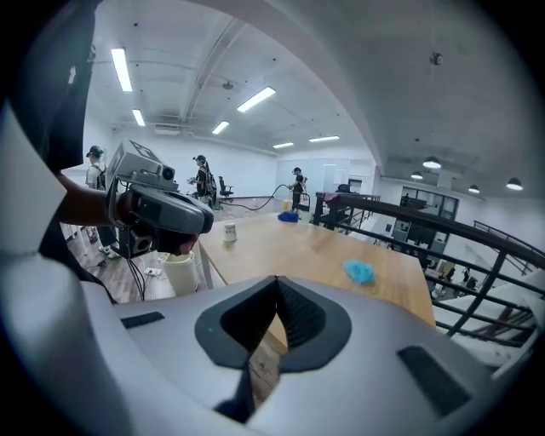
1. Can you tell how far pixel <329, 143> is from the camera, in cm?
521.5 centimetres.
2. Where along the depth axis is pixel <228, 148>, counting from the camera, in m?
5.762 metres.
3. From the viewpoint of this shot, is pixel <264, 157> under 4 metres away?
No.
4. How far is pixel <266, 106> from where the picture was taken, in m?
3.735 metres.
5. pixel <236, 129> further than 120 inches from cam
Yes.
